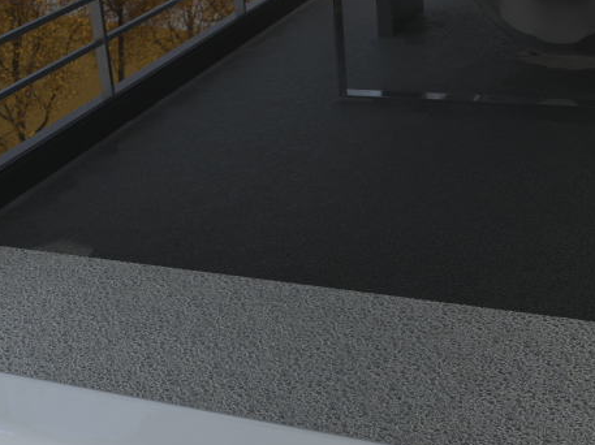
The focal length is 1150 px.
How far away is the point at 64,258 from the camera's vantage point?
271 centimetres

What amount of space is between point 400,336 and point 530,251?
11.8 inches

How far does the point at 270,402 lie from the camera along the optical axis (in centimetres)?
210

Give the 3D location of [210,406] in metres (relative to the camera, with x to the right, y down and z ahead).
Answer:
(-0.16, 0.33, 2.10)

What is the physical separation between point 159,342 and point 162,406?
114cm

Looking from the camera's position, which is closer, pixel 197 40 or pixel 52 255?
pixel 197 40

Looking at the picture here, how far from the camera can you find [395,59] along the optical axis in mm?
2212

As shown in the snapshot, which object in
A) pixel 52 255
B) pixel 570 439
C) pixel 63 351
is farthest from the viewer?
pixel 52 255

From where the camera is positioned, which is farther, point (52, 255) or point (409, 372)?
point (52, 255)

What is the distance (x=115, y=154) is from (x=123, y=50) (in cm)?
25

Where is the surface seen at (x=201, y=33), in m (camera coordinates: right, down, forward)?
(-0.20, -0.39, 2.35)

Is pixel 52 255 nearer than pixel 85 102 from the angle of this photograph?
No

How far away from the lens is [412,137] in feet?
7.43

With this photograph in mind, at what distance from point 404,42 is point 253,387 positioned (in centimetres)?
71

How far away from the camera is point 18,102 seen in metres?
2.60

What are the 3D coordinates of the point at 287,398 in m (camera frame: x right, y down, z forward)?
(-0.02, 0.32, 2.11)

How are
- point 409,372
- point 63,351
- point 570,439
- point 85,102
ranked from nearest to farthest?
point 570,439
point 409,372
point 63,351
point 85,102

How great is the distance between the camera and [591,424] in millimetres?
1981

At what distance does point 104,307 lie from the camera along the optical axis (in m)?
2.47

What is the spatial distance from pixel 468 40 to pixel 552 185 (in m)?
0.31

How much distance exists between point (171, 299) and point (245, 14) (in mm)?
636

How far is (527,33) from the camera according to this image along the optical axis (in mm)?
2097

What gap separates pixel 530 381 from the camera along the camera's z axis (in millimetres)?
2108
